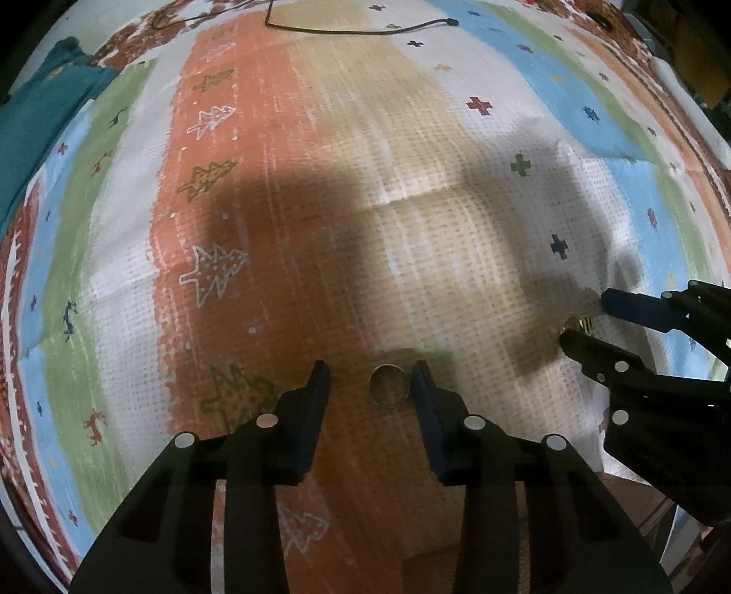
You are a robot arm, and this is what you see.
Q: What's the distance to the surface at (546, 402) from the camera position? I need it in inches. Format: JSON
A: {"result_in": 4.6}
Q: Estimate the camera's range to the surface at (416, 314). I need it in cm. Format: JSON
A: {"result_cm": 12.7}
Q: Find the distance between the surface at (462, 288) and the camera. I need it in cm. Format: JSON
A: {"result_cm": 13.0}
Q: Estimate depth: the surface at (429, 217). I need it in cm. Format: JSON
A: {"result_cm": 13.7}
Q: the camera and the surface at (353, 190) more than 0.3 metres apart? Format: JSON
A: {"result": false}
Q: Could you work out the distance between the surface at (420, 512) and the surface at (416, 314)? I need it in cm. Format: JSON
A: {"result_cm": 9.7}
